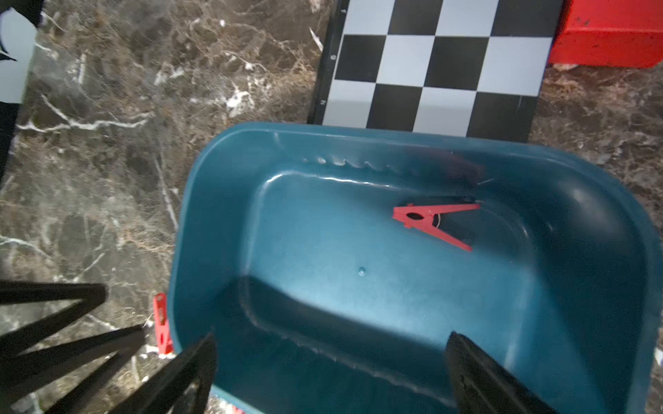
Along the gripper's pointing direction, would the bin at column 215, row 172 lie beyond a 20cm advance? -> No
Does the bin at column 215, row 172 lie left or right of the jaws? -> Left
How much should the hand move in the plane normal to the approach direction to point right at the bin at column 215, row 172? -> 8.6cm left and 3.5cm up
